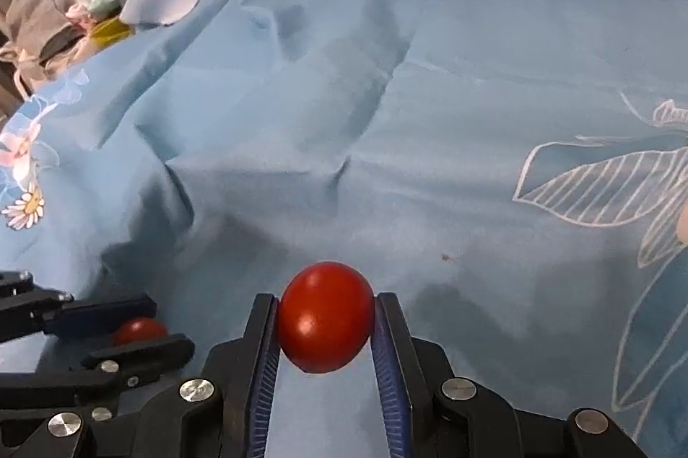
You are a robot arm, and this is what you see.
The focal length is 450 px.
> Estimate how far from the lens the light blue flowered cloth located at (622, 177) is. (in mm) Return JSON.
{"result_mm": 163}
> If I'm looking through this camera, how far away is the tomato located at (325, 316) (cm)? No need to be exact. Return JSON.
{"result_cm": 11}
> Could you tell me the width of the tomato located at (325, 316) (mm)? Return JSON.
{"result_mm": 25}
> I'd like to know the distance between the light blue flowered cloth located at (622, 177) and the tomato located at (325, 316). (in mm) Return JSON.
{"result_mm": 145}
